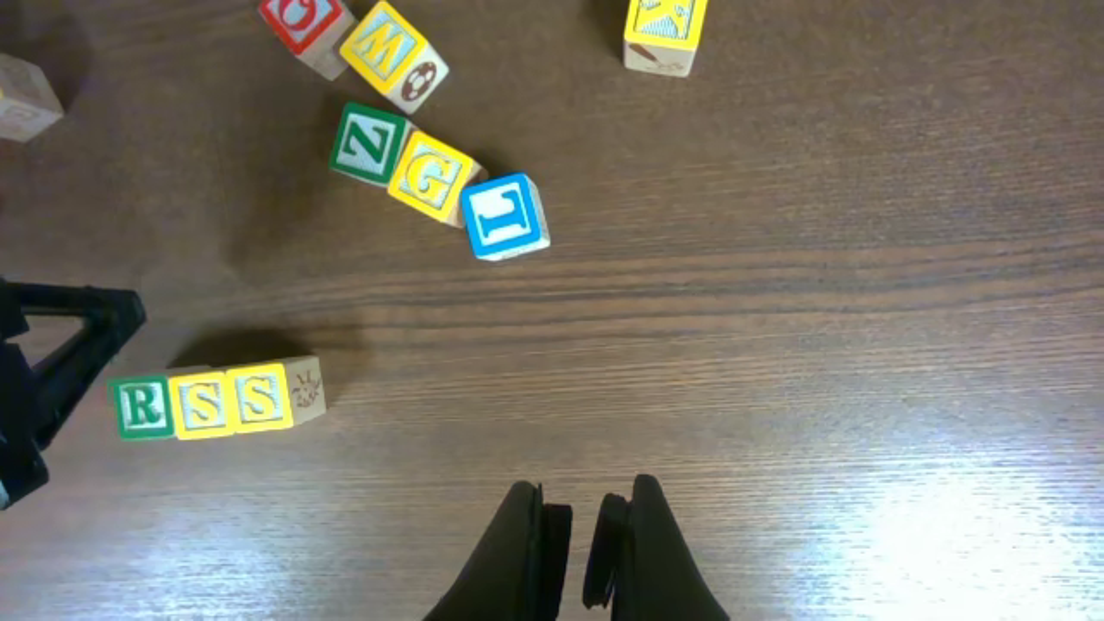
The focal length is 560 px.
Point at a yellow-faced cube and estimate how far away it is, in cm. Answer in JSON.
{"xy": [435, 171], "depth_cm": 24.2}
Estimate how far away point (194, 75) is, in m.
0.289
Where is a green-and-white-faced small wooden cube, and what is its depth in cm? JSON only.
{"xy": [373, 131], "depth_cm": 24.5}
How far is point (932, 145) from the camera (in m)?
0.244
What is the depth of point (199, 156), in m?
0.290
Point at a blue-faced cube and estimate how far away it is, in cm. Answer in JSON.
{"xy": [504, 209], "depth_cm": 23.9}
